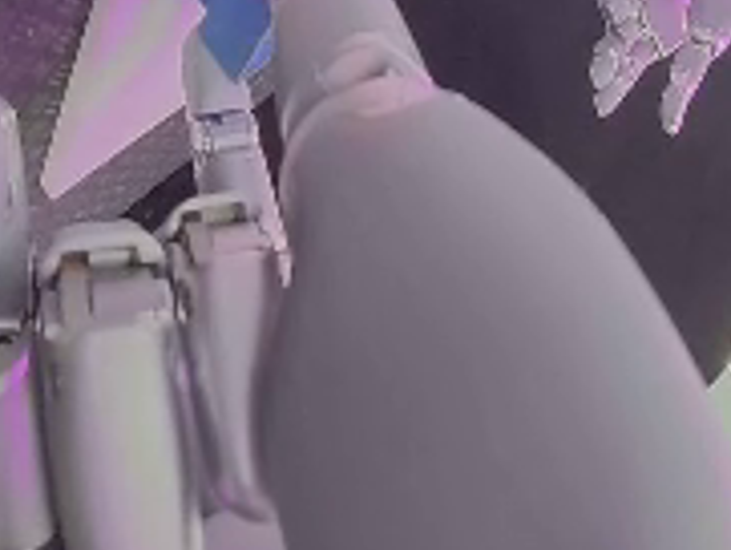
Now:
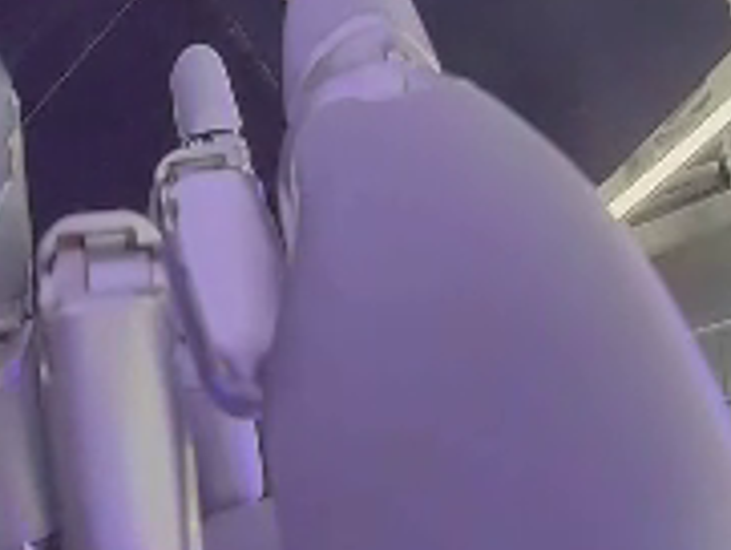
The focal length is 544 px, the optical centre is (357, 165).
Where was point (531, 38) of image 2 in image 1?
[696, 194]
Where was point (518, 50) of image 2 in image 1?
[685, 206]
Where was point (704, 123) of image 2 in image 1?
out of view
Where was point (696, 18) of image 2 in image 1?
out of view
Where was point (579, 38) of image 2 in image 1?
out of view
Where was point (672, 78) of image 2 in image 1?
out of view
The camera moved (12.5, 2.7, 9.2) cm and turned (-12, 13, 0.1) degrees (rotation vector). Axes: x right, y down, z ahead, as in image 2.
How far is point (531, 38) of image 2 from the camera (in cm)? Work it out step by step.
Same point in image 1: (696, 194)
Lens distortion: too large to triangulate
Estimated depth ≈ 111.4 cm
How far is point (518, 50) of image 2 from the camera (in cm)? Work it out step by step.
Same point in image 1: (685, 206)
Lens distortion: too large to triangulate
Estimated depth ≈ 112.0 cm
